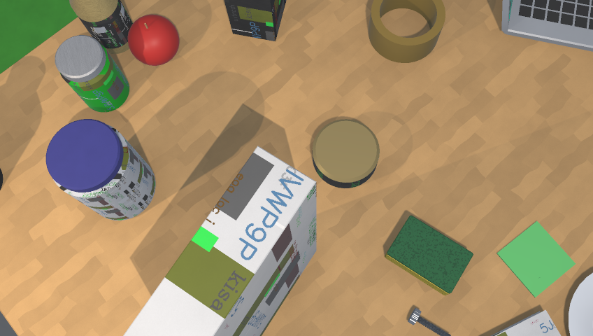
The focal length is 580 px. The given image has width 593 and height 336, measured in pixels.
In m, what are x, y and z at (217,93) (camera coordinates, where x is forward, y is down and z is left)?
(0.801, -0.102, 0.108)

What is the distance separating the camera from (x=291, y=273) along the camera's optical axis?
62.6 cm

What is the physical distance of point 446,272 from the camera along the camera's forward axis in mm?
685

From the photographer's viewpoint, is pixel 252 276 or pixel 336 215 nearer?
pixel 252 276

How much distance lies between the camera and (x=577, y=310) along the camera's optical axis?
684 millimetres

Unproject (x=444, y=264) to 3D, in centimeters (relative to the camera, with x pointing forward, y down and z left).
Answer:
(68.8, 11.4, -17.5)

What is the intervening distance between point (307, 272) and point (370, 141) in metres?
0.182

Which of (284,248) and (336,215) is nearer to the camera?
(284,248)

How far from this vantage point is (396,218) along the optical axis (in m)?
0.739

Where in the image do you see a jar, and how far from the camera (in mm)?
(91,73), 702 mm

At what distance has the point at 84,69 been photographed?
27.55 inches

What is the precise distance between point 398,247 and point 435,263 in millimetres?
46

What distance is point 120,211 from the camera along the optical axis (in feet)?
2.317

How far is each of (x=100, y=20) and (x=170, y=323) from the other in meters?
0.476

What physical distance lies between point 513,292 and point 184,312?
454 mm

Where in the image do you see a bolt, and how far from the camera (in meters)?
(425, 323), 0.687 meters

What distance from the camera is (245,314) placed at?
0.490 meters

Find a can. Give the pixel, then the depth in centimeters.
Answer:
(345,153), 73.1 centimeters

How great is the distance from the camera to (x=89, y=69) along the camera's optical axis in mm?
700

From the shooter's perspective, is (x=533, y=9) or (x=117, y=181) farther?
(x=533, y=9)
